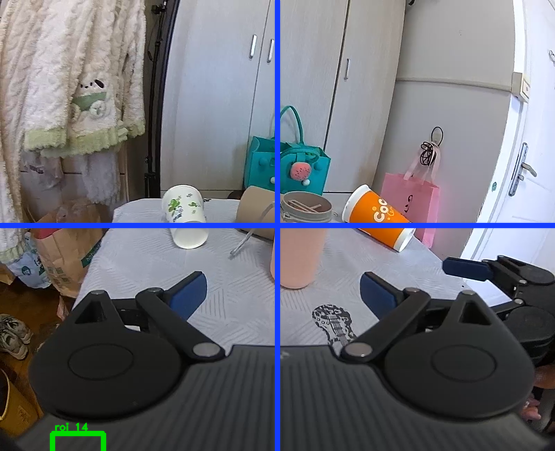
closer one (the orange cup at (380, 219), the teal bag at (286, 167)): The orange cup
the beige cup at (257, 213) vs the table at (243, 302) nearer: The table
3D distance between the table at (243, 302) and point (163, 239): 6.6 inches
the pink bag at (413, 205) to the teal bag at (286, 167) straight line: 21.2 inches
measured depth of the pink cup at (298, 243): 11.1 inches
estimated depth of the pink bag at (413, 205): 37.6 inches
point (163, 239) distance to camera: 14.1 inches
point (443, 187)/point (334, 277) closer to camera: Point (334, 277)
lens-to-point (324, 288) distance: 12.9 inches
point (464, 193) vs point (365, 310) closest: Point (365, 310)
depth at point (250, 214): 15.4 inches
